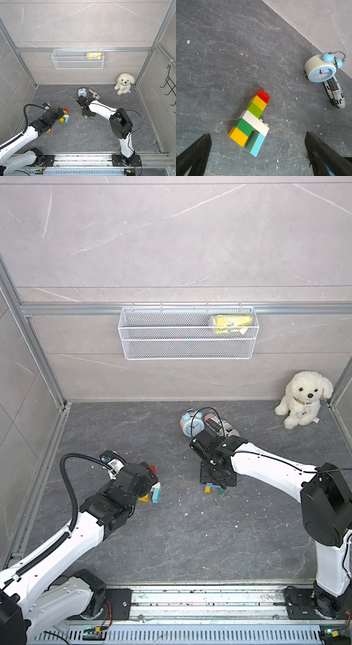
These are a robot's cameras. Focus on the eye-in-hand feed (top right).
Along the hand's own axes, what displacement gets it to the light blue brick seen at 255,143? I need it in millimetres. left: 6 millimeters, down: 101 millimeters, forward: 63 millimeters
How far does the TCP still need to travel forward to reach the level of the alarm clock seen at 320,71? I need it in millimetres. around 248 millimeters
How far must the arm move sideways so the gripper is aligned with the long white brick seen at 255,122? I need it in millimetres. left: 7 millimeters
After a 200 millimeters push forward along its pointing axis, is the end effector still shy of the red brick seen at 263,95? no
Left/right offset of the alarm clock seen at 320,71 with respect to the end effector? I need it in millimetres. right: 207 millimeters
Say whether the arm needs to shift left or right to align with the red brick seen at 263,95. right
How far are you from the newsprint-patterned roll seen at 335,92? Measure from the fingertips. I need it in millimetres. around 397 millimeters
